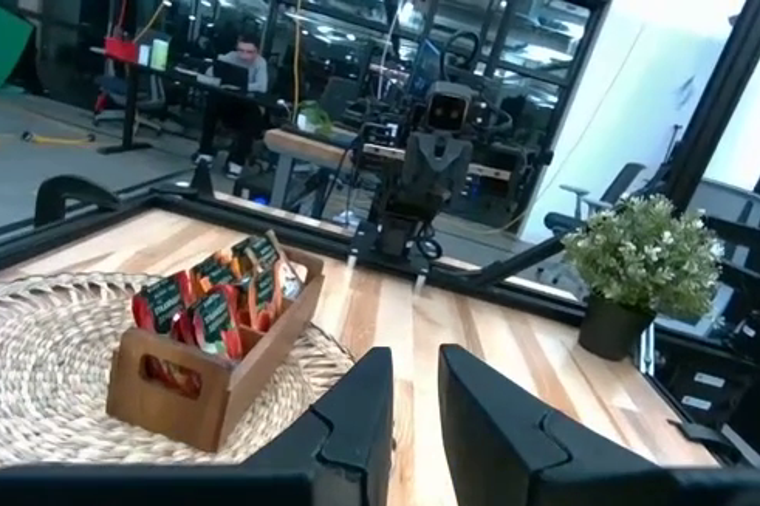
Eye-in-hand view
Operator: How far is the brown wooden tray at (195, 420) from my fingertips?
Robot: 25.2 centimetres
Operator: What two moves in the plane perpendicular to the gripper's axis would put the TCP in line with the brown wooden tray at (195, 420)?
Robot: left 12.3 centimetres, down 13.5 centimetres
